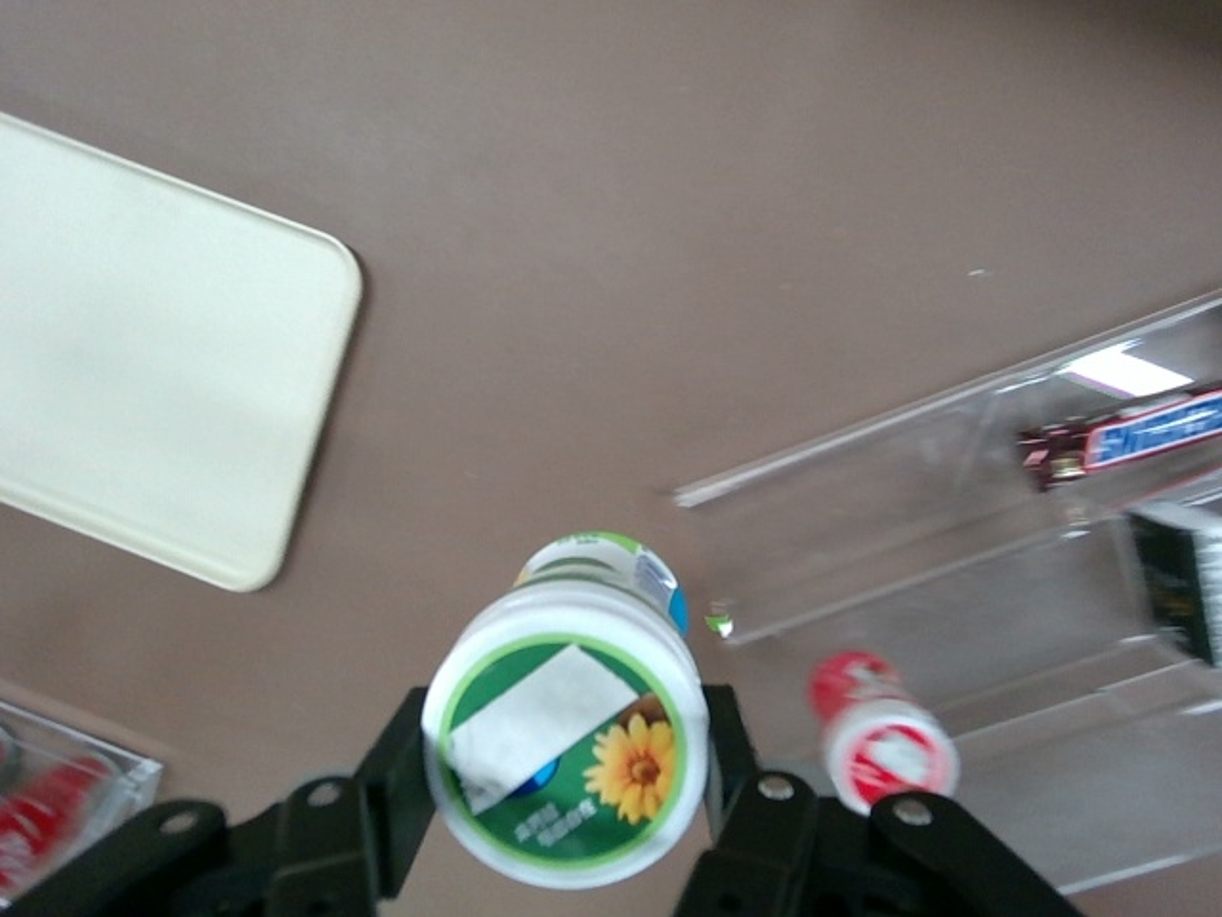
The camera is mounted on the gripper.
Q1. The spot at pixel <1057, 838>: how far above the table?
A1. 2.1 centimeters.

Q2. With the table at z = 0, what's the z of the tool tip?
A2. 36.2 centimeters.

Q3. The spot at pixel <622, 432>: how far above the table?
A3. 0.0 centimeters.

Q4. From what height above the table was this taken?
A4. 50.8 centimeters.

